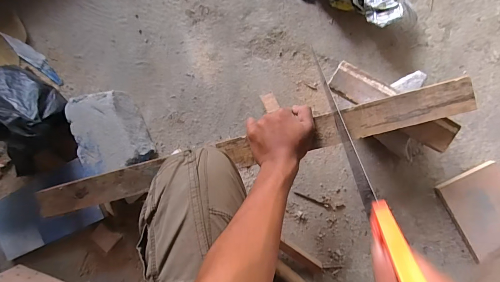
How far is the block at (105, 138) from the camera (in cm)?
59.1
